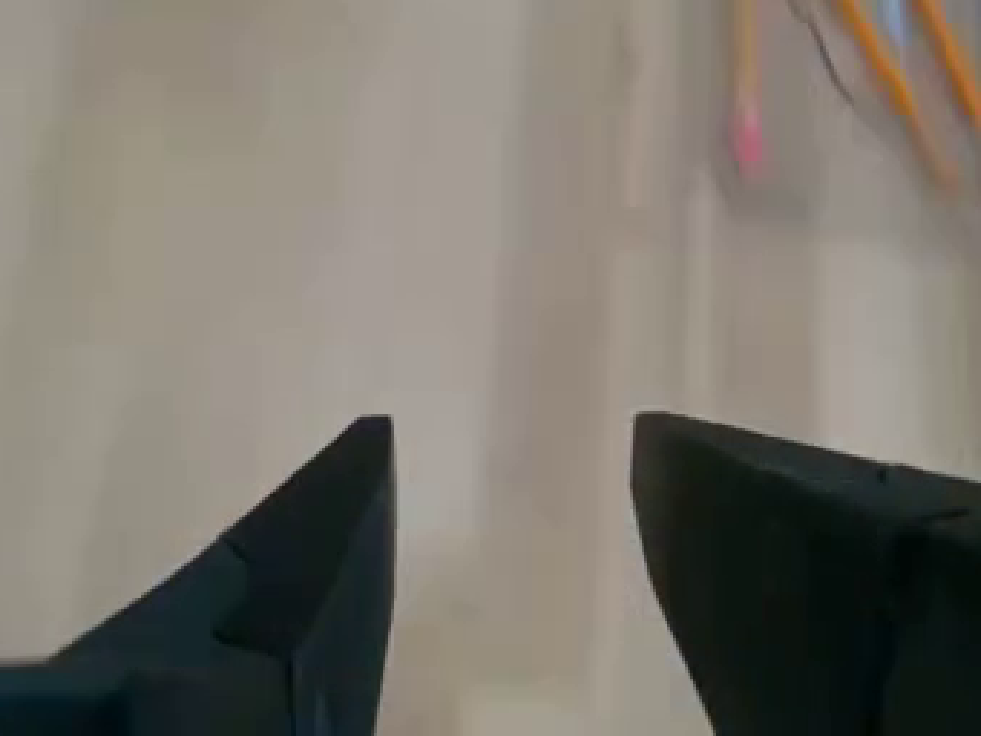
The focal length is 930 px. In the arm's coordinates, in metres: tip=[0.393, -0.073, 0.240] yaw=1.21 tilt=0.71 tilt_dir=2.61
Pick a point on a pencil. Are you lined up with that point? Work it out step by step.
Pencil: at (947, 50)
Spot straight below the gripper: (370, 581)
Gap right in the image ≈ 0.270 m
Gap up in the image ≈ 0.246 m
Image right, in the arm's axes = (cos(yaw), sin(yaw)) = (cos(1.21), sin(1.21)) = (0.353, 0.936)
Image up, in the arm's axes = (-sin(yaw), cos(yaw)) = (-0.936, 0.353)
Move = gap right × image right + gap up × image up = 0.270 × (0.353, 0.936) + 0.246 × (-0.936, 0.353) = (-0.135, 0.340) m
New position = tip + move = (0.393, -0.073) + (-0.135, 0.340) = (0.258, 0.267) m
Distance to move = √((-0.135)² + 0.340²) = 0.366 m
Lined up (within 0.02 m)? 0.366 ≥ 0.02, so no
